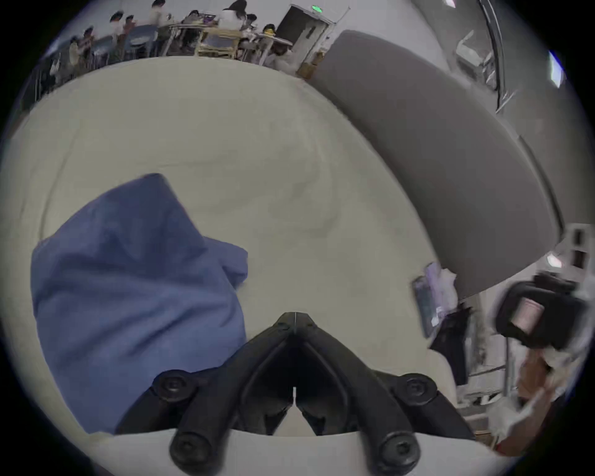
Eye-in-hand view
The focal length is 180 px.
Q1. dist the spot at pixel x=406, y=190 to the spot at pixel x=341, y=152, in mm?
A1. ~302 millimeters

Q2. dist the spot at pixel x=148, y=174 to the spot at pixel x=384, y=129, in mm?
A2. ~764 millimeters

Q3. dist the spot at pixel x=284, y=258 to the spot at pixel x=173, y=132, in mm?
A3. ~274 millimeters

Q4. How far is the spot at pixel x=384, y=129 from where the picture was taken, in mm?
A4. ~566 millimeters

